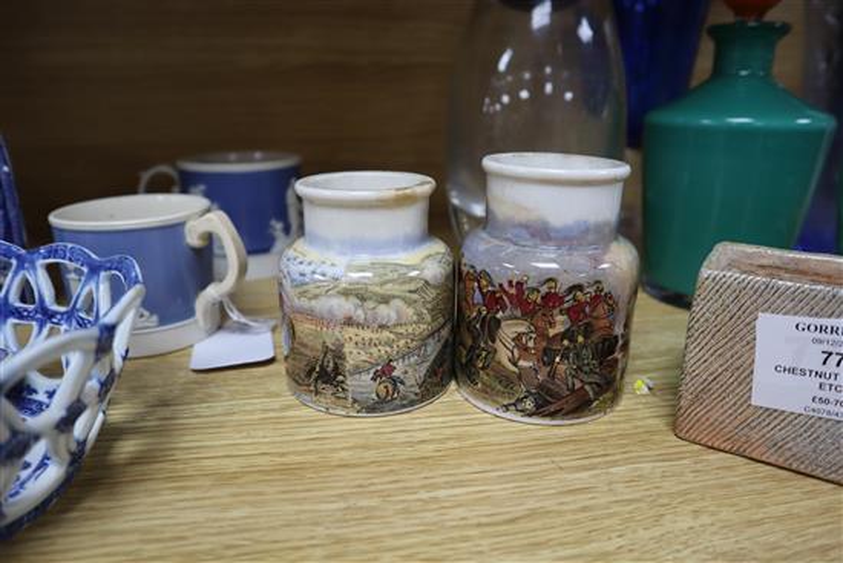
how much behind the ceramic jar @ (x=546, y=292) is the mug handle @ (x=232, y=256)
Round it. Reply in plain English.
The depth of the mug handle @ (x=232, y=256) exceeds that of the ceramic jar @ (x=546, y=292) by 6 centimeters.
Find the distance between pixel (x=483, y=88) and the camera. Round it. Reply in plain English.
Pixel (x=483, y=88) sits 47 centimeters from the camera.
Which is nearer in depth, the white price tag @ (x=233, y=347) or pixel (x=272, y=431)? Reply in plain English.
Of pixel (x=272, y=431) and the white price tag @ (x=233, y=347), the one nearer the lens is pixel (x=272, y=431).
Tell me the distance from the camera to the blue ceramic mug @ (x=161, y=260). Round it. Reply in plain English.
The distance between the lens and the blue ceramic mug @ (x=161, y=260) is 38 centimeters.
